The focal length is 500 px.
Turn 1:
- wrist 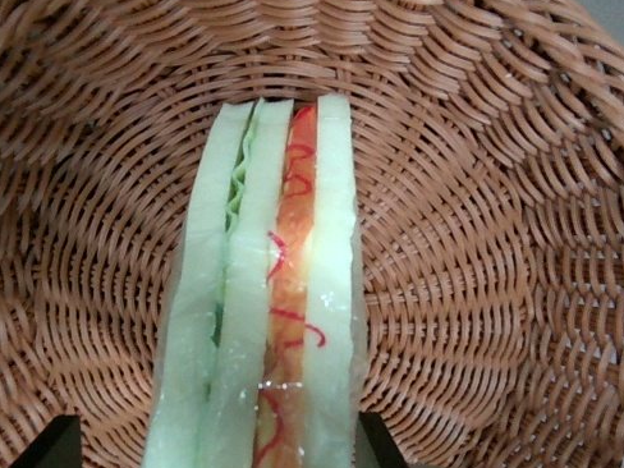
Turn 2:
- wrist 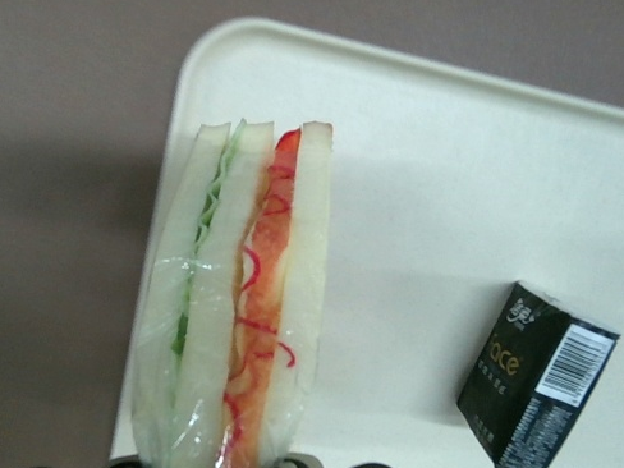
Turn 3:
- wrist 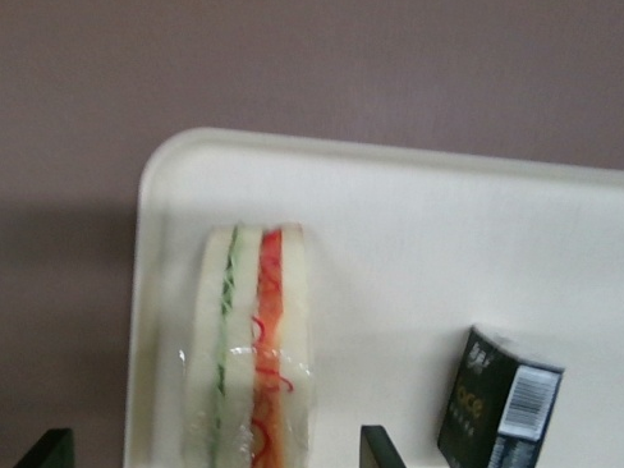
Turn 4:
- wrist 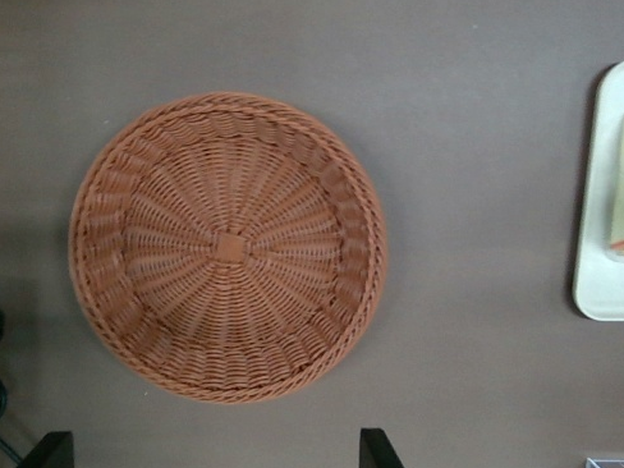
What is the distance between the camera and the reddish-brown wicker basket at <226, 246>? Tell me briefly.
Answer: The z-distance from the camera to the reddish-brown wicker basket at <226, 246> is 19.4 inches.
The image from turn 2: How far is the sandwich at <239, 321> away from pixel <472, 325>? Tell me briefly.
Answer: Between the sandwich at <239, 321> and pixel <472, 325>, the distance is 6.5 inches.
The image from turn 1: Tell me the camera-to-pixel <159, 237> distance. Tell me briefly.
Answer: The distance from the camera to pixel <159, 237> is 8.0 inches.
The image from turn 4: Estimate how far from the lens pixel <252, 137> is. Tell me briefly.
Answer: The camera sees pixel <252, 137> at a depth of 18.5 inches.
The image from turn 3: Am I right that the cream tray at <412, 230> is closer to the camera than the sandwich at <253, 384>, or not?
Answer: No
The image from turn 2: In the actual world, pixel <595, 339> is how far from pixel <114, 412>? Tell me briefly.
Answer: The Euclidean distance from pixel <595, 339> to pixel <114, 412> measures 9.2 inches.
